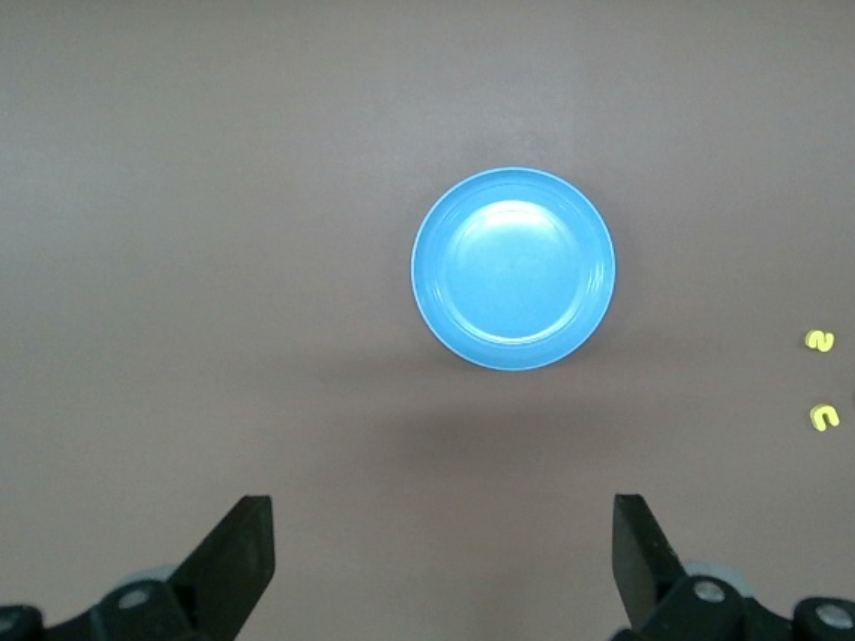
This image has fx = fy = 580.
In the picture from the camera on the wrist, what's the up/down difference between the blue plate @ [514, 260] and the gripper's direction line?
(A) up 55 mm
(B) down 55 mm
Answer: (A) up 55 mm
Find the left/right offset of the blue plate relative to the tips of the gripper.
(A) right 43 mm
(B) left 43 mm
Answer: (A) right 43 mm
What forward distance along the gripper's pointing direction separates the fingertips from the blue plate?
(A) 204 mm
(B) 420 mm
Answer: (B) 420 mm
